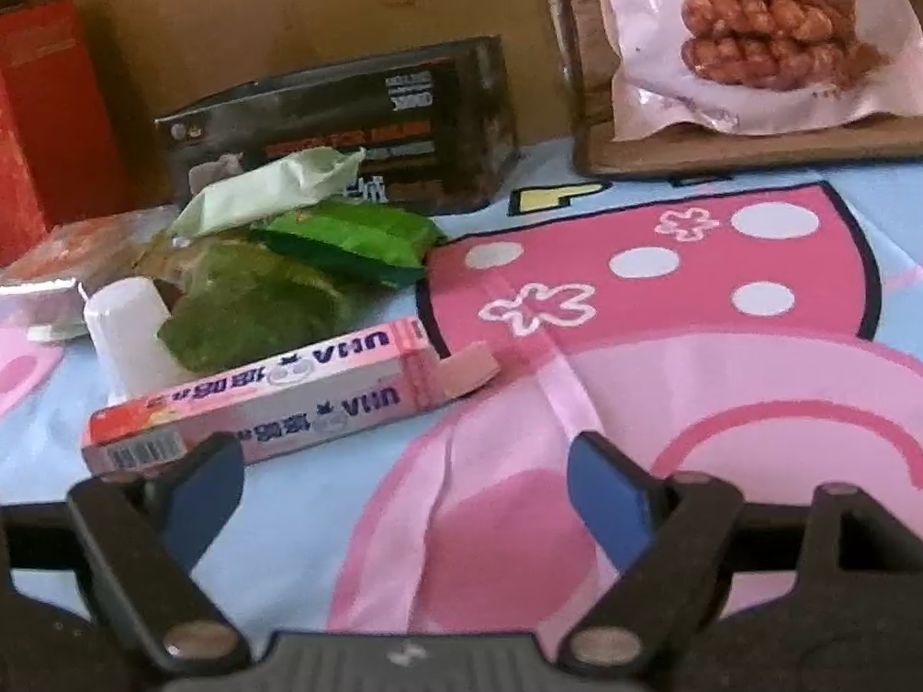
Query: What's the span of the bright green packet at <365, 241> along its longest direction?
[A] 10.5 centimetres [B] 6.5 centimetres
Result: B
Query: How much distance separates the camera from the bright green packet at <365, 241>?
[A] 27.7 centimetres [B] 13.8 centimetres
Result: A
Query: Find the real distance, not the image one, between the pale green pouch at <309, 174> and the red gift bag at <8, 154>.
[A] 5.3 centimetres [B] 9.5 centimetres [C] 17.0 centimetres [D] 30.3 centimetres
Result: D
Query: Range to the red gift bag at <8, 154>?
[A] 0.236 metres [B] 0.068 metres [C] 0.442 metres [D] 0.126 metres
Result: C
